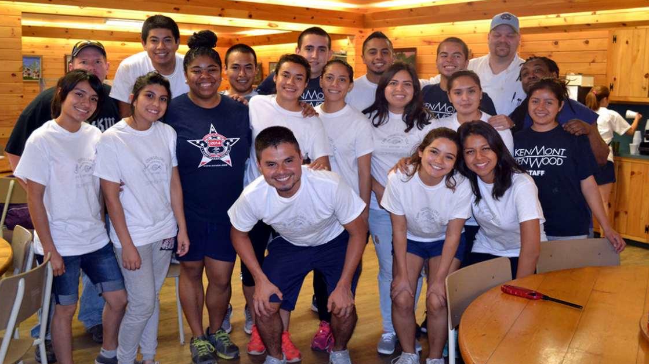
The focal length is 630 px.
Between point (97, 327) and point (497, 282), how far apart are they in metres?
2.45

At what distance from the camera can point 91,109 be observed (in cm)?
293

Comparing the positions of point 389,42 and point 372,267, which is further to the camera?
point 372,267

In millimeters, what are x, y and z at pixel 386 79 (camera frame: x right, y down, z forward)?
(338, -556, 3419)

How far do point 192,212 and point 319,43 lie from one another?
1.31 m

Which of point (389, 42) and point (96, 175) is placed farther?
point (389, 42)

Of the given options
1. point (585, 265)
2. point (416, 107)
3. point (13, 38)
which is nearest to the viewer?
point (585, 265)

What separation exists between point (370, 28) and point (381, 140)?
6.09 metres

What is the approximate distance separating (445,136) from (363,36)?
6677mm

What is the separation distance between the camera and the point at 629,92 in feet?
21.7

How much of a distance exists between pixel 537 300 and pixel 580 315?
0.16 meters

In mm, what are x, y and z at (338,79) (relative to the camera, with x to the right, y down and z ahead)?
(78, -550, 3358)

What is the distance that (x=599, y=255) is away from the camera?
114 inches

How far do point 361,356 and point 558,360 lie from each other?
74.0 inches

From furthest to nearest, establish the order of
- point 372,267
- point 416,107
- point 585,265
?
point 372,267
point 416,107
point 585,265

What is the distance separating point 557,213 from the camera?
323cm

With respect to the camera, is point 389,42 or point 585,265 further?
point 389,42

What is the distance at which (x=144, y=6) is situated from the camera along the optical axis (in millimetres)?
6996

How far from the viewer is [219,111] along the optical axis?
3157 millimetres

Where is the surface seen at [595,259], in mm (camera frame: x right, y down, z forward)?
(1247, 354, 2878)

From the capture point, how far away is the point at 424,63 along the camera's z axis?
8937 mm

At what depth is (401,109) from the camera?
3.47 meters

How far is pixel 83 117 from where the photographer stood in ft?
9.51
